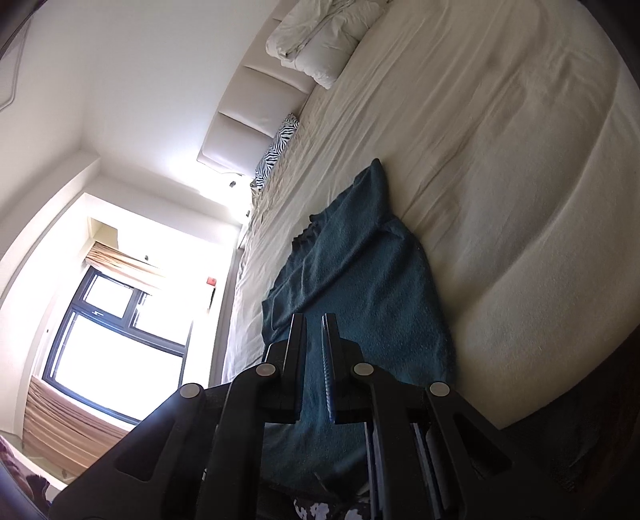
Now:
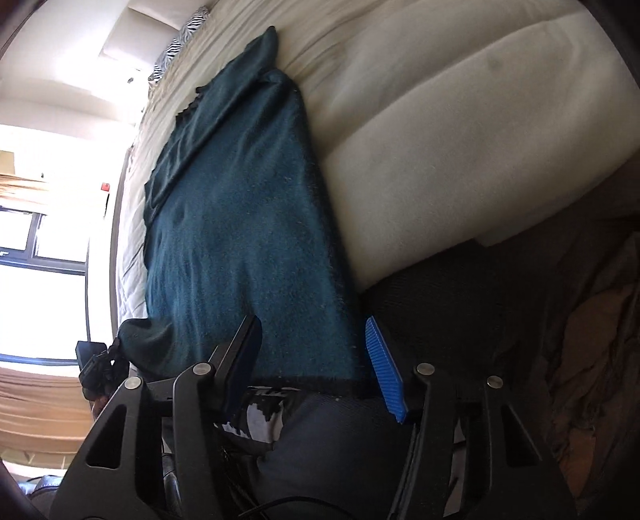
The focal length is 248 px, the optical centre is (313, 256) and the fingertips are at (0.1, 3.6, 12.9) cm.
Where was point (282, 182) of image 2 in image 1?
[418, 349]
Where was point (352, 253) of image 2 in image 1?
[481, 411]
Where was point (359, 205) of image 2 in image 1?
[483, 379]
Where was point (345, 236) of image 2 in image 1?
[470, 402]
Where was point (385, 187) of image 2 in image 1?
[503, 366]
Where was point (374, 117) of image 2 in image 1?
[493, 287]
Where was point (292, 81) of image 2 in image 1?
[413, 235]
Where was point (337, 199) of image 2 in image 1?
[465, 370]
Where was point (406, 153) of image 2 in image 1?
[520, 335]
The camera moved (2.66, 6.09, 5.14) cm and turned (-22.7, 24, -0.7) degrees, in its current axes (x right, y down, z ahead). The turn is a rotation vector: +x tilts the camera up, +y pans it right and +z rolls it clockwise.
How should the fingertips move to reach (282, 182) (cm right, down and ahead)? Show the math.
In image 1: (418, 349)
Lens distortion: too large to triangulate
Estimated depth ≈ 21.2 cm
Right of the camera ≈ -2.7 cm
Down from the camera ≈ -6.5 cm
Offset = (right, down, depth) - fingertips = (-2.7, -6.5, 21.2) - (0.1, 3.6, 12.9) = (-2.8, -10.1, 8.3) cm
Between the fingers? no
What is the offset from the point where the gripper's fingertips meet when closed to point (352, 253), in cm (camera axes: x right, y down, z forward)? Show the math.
In image 1: (481, 411)
Lens distortion: too large to triangulate
Estimated depth ≈ 16.4 cm
Right of the camera = (x - centre x) * depth / focal length = (352 - 313) * 16.4 / 248 = 2.6 cm
Down from the camera = (y - centre y) * depth / focal length = (253 - 256) * 16.4 / 248 = -0.2 cm
Offset = (right, down, depth) - fingertips = (2.6, -0.2, 16.4) - (0.1, 3.6, 12.9) = (2.5, -3.8, 3.5) cm
Between the fingers? no
